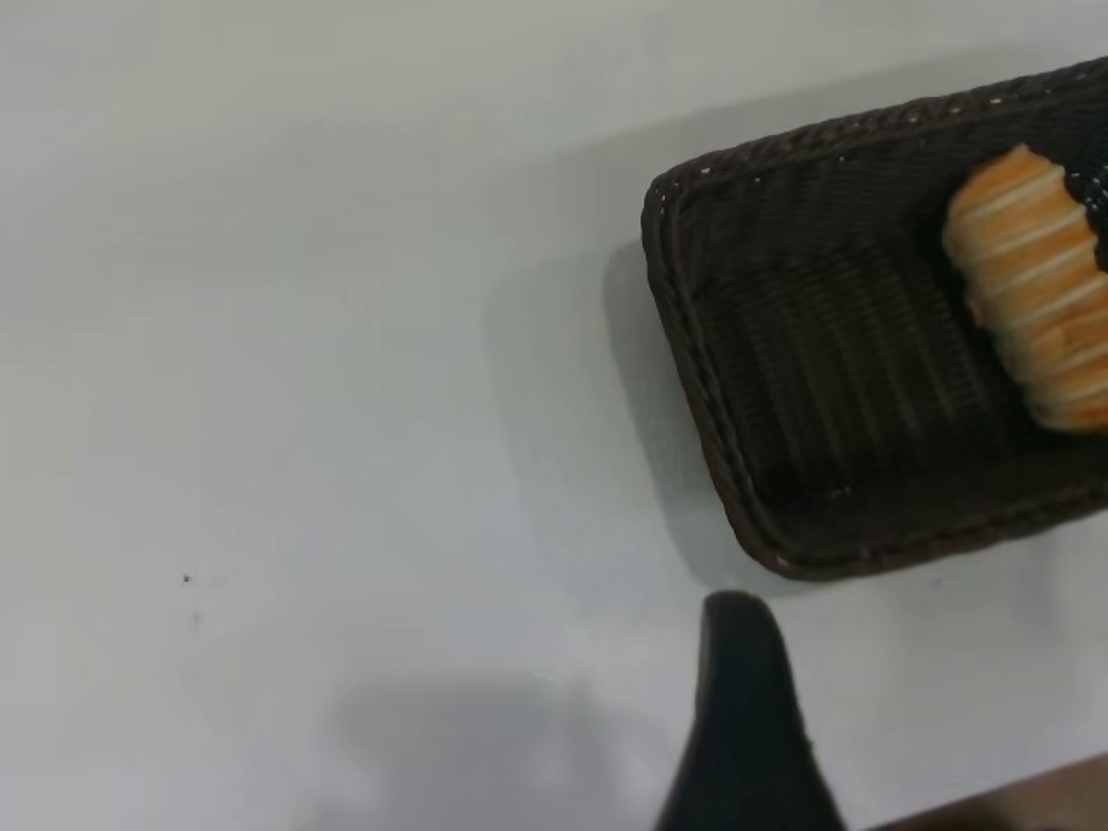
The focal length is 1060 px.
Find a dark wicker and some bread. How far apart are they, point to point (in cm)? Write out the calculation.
Dark wicker: pixel (871, 442), depth ≈ 54.0 cm
Bread: pixel (1022, 241), depth ≈ 51.8 cm
Offset in the image plane ≈ 11.8 cm
Depth offset = 54.0 − 51.8 = 2.2 cm
Distance = √(offset in the image plane² + depth offset²) = √(11.8² + 2.2²) = 12.0 cm
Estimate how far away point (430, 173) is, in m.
0.588
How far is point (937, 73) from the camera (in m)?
0.619
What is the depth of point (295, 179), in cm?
58.3
